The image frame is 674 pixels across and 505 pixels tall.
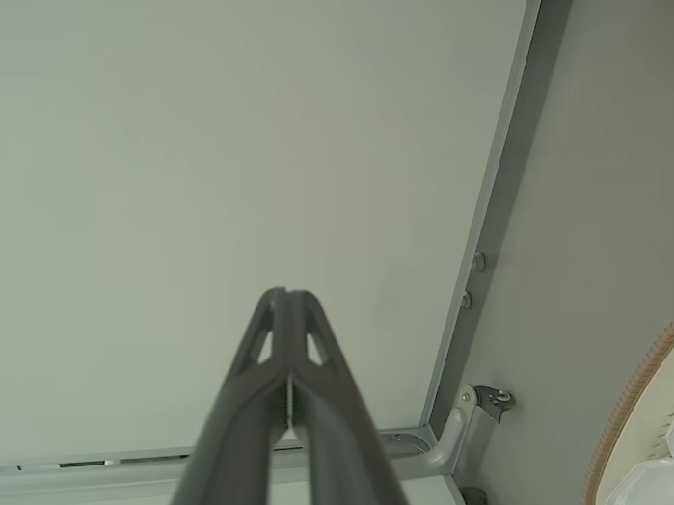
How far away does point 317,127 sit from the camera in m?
0.687

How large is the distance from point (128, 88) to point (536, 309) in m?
0.688

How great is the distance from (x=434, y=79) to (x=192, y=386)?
644mm

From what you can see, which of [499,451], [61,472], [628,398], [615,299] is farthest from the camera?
[499,451]

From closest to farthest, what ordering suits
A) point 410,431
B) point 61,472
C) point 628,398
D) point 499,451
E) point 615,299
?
point 628,398, point 615,299, point 61,472, point 499,451, point 410,431

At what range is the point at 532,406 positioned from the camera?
0.804m

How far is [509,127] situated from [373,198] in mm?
241

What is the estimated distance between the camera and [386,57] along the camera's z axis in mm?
660

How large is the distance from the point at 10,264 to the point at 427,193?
0.649m

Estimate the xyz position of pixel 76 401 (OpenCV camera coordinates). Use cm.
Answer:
(-46.1, 26.6, 78.1)

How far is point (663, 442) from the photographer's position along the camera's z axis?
18.14 inches

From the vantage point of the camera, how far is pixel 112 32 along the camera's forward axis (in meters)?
0.559

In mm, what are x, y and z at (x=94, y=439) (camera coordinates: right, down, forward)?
(-456, 356, 832)

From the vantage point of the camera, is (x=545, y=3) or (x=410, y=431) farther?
(x=410, y=431)

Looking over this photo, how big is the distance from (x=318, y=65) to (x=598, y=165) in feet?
1.277

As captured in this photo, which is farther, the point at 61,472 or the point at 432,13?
the point at 61,472

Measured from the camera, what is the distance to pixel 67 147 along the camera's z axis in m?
0.592

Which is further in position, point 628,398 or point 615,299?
point 615,299

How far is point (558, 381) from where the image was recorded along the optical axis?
747 millimetres

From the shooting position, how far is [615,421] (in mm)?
454

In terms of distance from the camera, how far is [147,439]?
0.856 metres

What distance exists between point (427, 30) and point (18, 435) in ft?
3.142

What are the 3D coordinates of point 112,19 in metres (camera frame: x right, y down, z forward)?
(-0.275, -0.288, 0.554)
